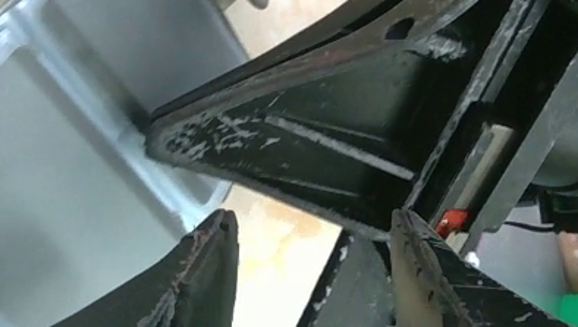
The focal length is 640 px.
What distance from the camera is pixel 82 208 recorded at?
180 mm

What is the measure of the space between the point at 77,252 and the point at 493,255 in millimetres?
439

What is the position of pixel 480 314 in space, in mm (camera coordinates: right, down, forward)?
(26, 20, 85)

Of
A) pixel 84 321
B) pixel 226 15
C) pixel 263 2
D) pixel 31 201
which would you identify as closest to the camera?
pixel 84 321

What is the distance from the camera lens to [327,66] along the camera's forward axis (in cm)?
17.5

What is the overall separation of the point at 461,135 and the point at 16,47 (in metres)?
0.123

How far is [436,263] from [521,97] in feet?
0.299

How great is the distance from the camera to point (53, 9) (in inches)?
6.95

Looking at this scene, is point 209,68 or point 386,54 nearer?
point 386,54

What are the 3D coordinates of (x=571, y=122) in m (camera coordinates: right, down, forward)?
(0.085, -0.012, 0.186)

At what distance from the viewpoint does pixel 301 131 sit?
0.188m

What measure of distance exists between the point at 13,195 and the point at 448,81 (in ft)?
0.396

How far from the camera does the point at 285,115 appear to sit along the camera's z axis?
18.5 centimetres

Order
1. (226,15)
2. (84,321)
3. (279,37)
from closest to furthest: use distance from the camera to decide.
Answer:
(84,321) < (226,15) < (279,37)

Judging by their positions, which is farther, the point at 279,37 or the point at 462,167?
the point at 279,37

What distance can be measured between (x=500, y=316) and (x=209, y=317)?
4.7cm

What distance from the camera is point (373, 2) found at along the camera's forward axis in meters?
0.186

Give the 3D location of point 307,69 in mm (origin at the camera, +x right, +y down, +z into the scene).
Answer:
(5, -26, 177)

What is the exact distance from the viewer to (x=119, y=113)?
0.194 m

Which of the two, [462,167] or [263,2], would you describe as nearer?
[462,167]

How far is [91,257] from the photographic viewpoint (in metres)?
0.182

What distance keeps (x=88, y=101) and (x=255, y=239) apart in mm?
101

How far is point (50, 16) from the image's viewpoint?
0.176 metres
